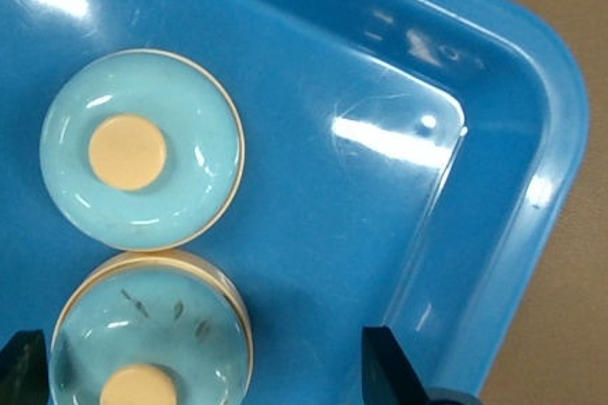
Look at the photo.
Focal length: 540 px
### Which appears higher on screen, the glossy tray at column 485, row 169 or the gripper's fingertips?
the glossy tray at column 485, row 169

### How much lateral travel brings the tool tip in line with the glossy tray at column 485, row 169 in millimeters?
right 89

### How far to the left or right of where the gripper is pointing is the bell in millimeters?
left 12

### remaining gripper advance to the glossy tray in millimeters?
11

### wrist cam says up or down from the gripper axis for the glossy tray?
up

